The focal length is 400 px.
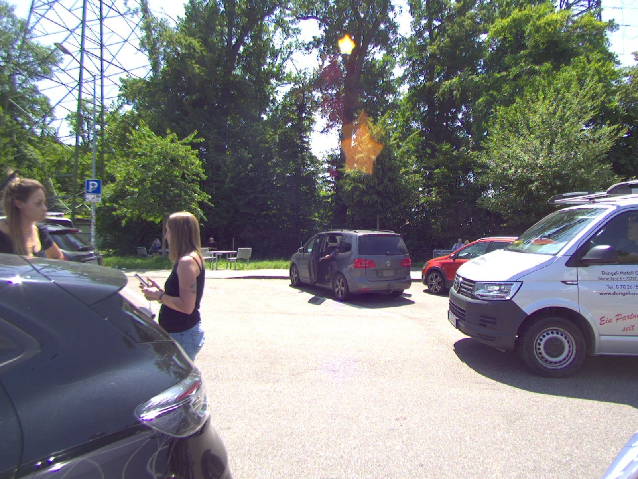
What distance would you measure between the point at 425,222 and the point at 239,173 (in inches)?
509

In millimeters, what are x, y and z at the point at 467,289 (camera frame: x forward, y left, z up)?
(4960, -1879, -607)

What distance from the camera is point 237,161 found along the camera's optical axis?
86.7 feet

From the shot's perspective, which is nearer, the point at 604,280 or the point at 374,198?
the point at 604,280

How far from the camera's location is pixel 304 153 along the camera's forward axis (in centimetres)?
2662

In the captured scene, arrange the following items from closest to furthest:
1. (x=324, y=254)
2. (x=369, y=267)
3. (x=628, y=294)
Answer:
(x=628, y=294)
(x=369, y=267)
(x=324, y=254)

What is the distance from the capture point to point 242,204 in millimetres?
26929

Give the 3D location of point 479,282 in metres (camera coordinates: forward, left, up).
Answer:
(4.70, -1.93, -0.50)

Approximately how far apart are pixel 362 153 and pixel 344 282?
1079cm

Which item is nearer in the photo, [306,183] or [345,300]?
[345,300]

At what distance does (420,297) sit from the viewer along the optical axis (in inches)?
377

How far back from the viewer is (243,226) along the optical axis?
1097 inches

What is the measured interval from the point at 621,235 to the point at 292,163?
867 inches

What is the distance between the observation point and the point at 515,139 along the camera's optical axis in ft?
56.7

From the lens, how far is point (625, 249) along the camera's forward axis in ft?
15.4

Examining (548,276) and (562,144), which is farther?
(562,144)

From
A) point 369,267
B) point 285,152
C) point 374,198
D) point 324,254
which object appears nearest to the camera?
point 369,267

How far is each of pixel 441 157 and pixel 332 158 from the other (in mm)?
7568

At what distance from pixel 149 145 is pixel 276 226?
11621mm

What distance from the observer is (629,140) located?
840 inches

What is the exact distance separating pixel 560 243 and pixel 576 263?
0.54 meters

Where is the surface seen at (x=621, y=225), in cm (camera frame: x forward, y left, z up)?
(517, -406, 18)

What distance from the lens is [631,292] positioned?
4048mm
